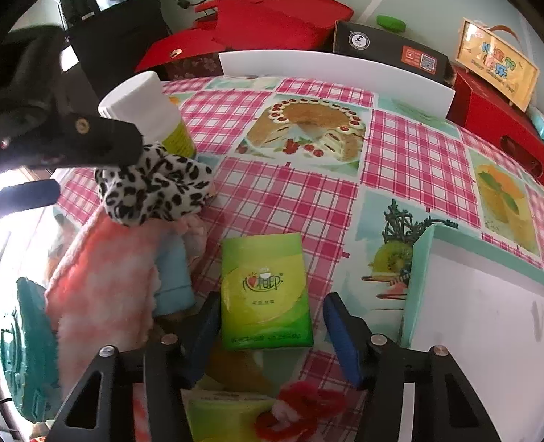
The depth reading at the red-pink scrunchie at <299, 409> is 68 millimetres.
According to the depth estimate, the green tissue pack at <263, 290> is 111 millimetres from the camera.
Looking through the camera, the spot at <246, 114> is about 233 millimetres away.
